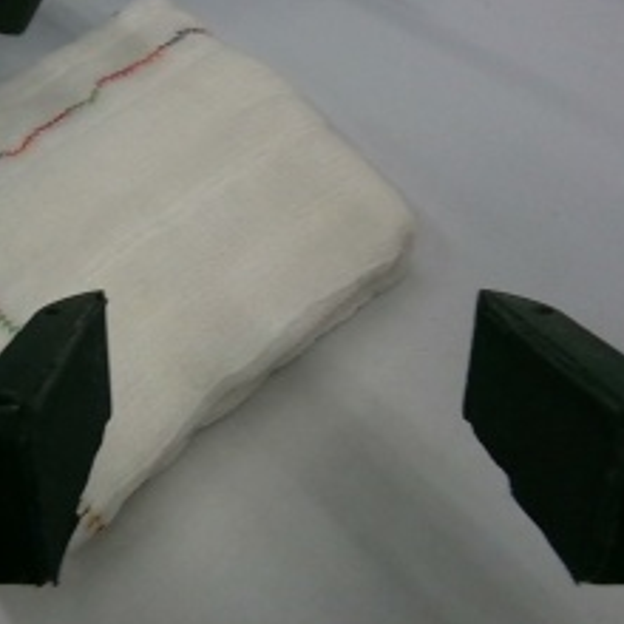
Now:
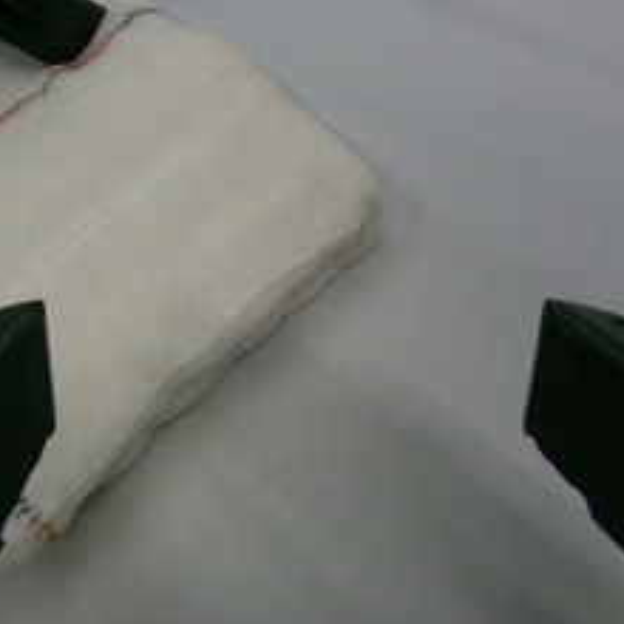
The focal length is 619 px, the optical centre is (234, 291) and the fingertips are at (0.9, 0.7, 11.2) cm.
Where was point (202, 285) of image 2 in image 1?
[249, 300]
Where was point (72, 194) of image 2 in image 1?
[124, 203]
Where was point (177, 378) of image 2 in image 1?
[224, 386]
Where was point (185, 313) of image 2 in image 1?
[233, 325]
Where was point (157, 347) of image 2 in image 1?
[206, 356]
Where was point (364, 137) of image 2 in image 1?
[396, 173]
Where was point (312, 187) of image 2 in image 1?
[353, 218]
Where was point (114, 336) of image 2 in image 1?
[166, 342]
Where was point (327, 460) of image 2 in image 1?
[354, 474]
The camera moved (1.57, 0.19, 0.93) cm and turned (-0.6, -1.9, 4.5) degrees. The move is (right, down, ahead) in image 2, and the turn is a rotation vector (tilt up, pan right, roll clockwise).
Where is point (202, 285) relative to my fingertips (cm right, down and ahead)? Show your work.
Same point in image 1: (249, 300)
Lens distortion: small
Corrected for the turn = (249, 300) rotated by (0.6, 1.9, -4.5) degrees = (270, 292)
Parallax in x = 270 − 202 = 68 px
Pixels from centre = 270 − 234 = 36 px
Depth = (focal length × move right − pixels from centre × move ahead) / parallax = (619 × 1.57 − 36 × 0.93) / 68 = (971.83 − 33.48) / 68 = 938.35 / 68 = 13.8 cm
Right of the camera = (x − centre x) × depth / focal length = (202 − 234) × 13.8 / 619 = -0.7 cm
Down from the camera = (y − centre y) × depth / focal length = (285 − 291) × 13.8 / 619 = -0.1 cm
Offset = (right, down, depth) − fingertips = (-0.7, -0.1, 13.8) − (0.9, 0.7, 11.2) = (-1.6, -0.8, 2.6) cm
Would closing now pinch that exact spot? no
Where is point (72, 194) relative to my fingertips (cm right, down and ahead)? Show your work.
Same point in image 1: (124, 203)
Lens distortion: small
Corrected for the turn = (124, 203) rotated by (0.6, 1.9, -4.5) degrees = (138, 205)
Parallax in x = 138 − 72 = 66 px
Pixels from centre = 138 − 234 = -96 px
Depth = (focal length × move right − pixels from centre × move ahead) / parallax = (619 × 1.57 − (-96) × 0.93) / 66 = (971.83 − (-89.28)) / 66 = 1061.11 / 66 = 16.1 cm
Right of the camera = (x − centre x) × depth / focal length = (72 − 234) × 16.1 / 619 = -4.2 cm
Down from the camera = (y − centre y) × depth / focal length = (194 − 291) × 16.1 / 619 = -2.5 cm
Offset = (right, down, depth) − fingertips = (-4.2, -2.5, 16.1) − (0.9, 0.7, 11.2) = (-5.1, -3.2, 4.9) cm
Would closing now pinch that exact spot? no
